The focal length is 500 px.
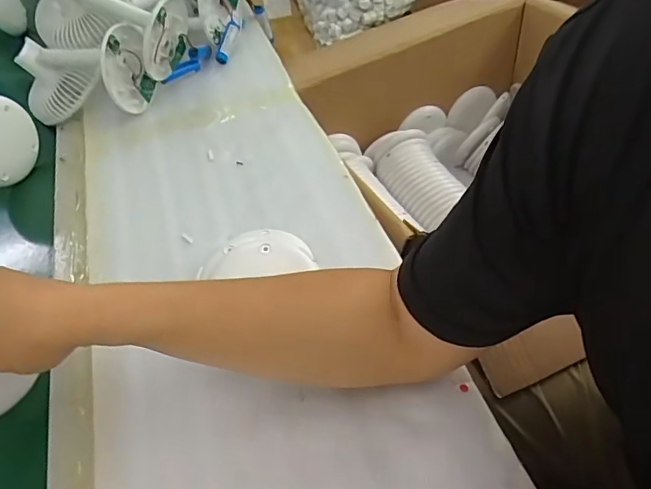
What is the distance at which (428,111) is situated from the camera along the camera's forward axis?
2.967 feet

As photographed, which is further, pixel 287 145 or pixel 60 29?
pixel 60 29

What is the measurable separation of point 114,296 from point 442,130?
0.749m

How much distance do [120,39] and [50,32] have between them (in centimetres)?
13.0

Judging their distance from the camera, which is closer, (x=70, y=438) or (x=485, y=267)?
(x=485, y=267)

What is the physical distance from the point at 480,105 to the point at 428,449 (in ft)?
2.406

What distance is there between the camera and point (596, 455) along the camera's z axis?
0.493m

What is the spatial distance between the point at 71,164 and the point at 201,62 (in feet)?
0.852

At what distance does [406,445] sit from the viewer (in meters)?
0.358

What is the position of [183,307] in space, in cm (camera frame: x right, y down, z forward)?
(-9.6, 4.3, 33.5)

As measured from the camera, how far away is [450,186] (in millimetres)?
797

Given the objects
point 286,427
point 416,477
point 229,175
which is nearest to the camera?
point 416,477

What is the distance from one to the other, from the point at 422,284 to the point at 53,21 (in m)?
0.695

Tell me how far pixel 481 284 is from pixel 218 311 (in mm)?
175

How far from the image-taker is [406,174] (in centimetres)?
83.3

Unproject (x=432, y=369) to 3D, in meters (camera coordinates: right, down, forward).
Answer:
(0.079, 0.092, 0.356)

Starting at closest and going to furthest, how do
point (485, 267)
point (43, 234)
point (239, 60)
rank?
point (485, 267)
point (43, 234)
point (239, 60)

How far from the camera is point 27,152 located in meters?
0.668

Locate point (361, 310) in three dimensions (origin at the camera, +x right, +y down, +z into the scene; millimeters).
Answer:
(26, 48, 350)

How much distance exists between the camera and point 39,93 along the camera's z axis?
0.733m

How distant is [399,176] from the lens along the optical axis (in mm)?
833

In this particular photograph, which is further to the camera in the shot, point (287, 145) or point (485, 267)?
point (287, 145)

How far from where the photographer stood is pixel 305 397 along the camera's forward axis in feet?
1.301
